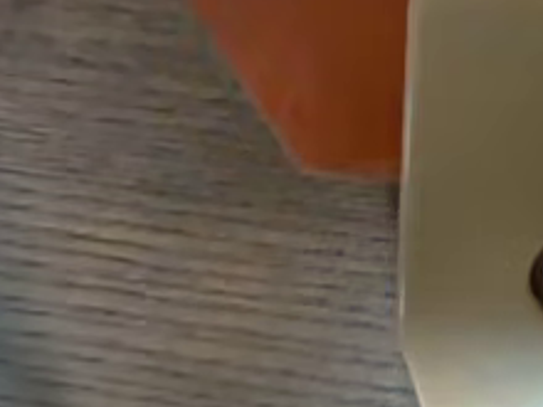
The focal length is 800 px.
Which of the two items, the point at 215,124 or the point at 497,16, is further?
the point at 215,124

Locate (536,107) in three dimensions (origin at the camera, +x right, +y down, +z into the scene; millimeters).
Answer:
(21, -8, 63)

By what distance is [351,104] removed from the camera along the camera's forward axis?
7.0 cm

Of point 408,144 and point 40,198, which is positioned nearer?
point 408,144

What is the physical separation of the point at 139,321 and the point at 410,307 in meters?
0.041

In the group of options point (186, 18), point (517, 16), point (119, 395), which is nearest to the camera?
point (517, 16)

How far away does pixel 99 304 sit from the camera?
0.103 metres

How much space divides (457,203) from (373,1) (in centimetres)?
1.8

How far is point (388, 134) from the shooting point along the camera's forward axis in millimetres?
70

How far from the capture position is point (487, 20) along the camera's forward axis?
0.061m

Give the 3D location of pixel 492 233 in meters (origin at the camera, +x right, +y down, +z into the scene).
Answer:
(0.019, 0.002, 0.068)

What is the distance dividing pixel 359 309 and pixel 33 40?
0.147ft

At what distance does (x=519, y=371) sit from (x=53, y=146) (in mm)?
56

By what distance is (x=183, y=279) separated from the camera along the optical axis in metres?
0.099

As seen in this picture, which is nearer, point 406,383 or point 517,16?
point 517,16

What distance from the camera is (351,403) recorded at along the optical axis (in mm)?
100

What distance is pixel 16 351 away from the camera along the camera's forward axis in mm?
109

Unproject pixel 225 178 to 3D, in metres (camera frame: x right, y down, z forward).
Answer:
(-0.005, -0.003, 0.093)

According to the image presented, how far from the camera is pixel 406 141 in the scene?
6.7cm

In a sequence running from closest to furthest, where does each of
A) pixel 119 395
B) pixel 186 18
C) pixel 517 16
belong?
pixel 517 16 < pixel 186 18 < pixel 119 395

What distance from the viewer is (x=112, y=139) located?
0.094 meters

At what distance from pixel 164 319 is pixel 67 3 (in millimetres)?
37
